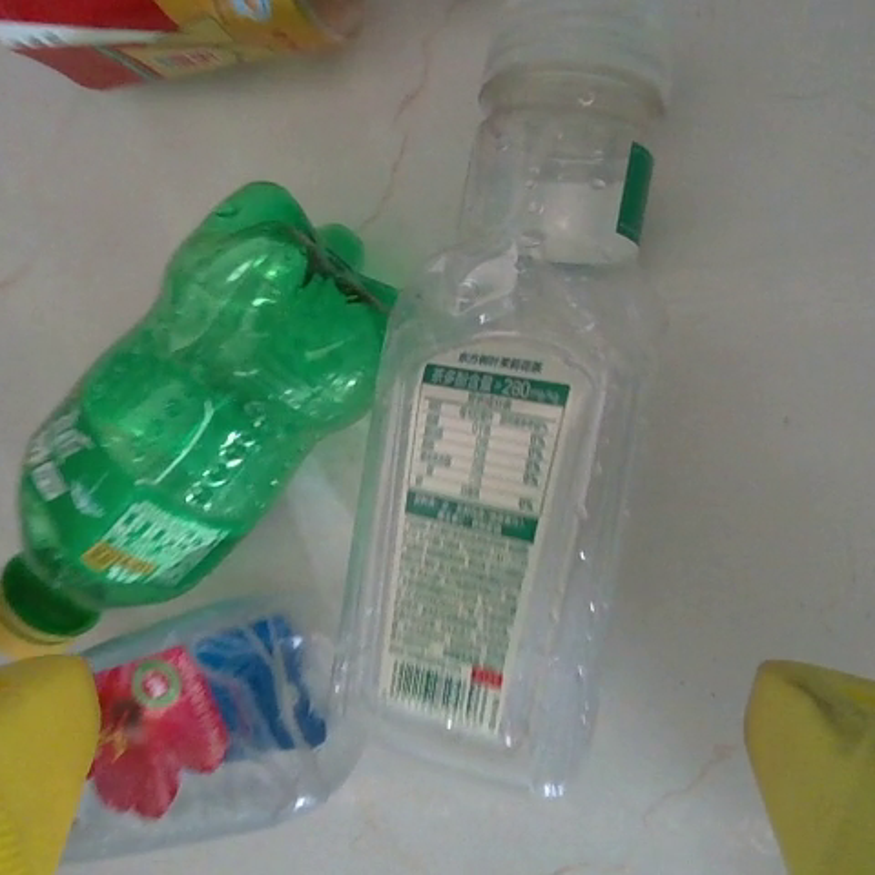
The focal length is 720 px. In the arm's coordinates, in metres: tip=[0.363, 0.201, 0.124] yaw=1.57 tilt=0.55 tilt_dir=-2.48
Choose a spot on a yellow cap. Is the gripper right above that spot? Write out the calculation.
Yellow cap: at (11, 622)
Where the gripper would land: (505, 605)
Offset right in the picture ~ -0.152 m
Offset up in the picture ~ -0.026 m
Picture right, in the arm's axes = (cos(yaw), sin(yaw)) = (cos(1.57), sin(1.57)) = (0.001, 1.000)
Picture up, in the arm's axes = (-sin(yaw), cos(yaw)) = (-1.000, 0.001)
Move = offset right * picture right + offset up * picture up = -0.152 * (0.001, 1.000) + (-0.026) * (-1.000, 0.001) = (0.026, -0.152) m
New position = tip + move = (0.363, 0.201) + (0.026, -0.152) = (0.389, 0.049) m
Distance to move = sqrt(0.026**2 + (-0.152)**2) = 0.154 m
Lined up (within 0.02 m)? 0.154 >= 0.02, so no
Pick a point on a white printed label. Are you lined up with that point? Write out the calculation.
White printed label: at (480, 493)
Where the gripper would land: (505, 605)
Offset right in the picture ~ -0.005 m
Offset up in the picture ~ 0.021 m
Picture right, in the arm's axes = (cos(yaw), sin(yaw)) = (cos(1.57), sin(1.57)) = (0.001, 1.000)
Picture up, in the arm's axes = (-sin(yaw), cos(yaw)) = (-1.000, 0.001)
Move = offset right * picture right + offset up * picture up = -0.005 * (0.001, 1.000) + 0.021 * (-1.000, 0.001) = (-0.021, -0.005) m
New position = tip + move = (0.363, 0.201) + (-0.021, -0.005) = (0.342, 0.196) m
Distance to move = sqrt((-0.021)**2 + (-0.005)**2) = 0.022 m
Lined up (within 0.02 m)? 0.022 >= 0.02, so no
